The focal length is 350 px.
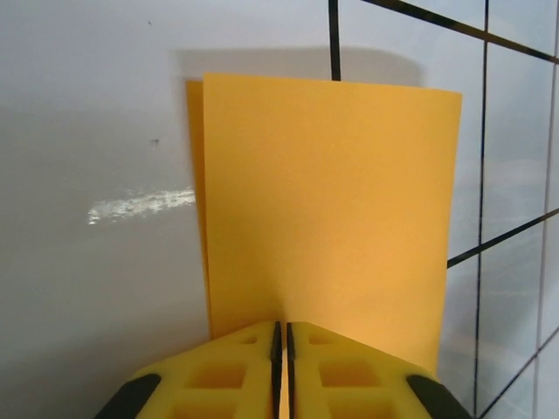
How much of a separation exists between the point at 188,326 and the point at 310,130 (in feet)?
0.186

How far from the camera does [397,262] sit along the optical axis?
0.383ft

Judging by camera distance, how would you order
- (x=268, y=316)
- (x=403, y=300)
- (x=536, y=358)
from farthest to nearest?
(x=536, y=358), (x=403, y=300), (x=268, y=316)

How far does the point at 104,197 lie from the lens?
0.067m

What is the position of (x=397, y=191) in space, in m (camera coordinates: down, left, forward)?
(-0.006, -0.039, 0.112)

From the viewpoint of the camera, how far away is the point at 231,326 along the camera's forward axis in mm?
85

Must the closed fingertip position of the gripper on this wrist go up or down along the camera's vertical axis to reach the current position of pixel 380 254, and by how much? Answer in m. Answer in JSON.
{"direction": "up", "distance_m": 0.020}

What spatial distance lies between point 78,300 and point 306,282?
0.055 m

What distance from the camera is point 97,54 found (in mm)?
64

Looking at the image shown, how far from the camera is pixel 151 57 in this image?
0.069 meters

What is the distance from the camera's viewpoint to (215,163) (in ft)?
0.259

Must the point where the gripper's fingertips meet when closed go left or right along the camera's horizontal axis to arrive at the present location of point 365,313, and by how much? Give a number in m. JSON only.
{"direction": "right", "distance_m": 0.027}

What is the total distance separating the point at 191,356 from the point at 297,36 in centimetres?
8.2

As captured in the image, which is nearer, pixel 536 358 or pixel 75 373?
pixel 75 373

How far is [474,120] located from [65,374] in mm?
175

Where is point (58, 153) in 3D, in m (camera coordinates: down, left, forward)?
(-0.010, 0.039, 0.061)

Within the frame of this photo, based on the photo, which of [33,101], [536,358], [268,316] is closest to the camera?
[33,101]

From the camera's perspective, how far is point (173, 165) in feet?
0.244

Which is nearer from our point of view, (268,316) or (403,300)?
(268,316)

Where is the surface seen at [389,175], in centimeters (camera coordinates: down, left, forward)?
(-1.1, -3.5, 10.8)

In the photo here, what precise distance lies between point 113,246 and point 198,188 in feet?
0.071

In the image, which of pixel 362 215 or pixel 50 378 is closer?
pixel 50 378

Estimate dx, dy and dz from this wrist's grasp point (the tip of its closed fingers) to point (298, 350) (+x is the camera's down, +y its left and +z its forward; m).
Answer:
(-0.005, -0.003, -0.021)

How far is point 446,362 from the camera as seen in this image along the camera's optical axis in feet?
0.531

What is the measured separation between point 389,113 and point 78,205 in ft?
0.286

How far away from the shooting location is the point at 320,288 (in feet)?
0.323

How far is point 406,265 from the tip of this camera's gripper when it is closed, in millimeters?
53
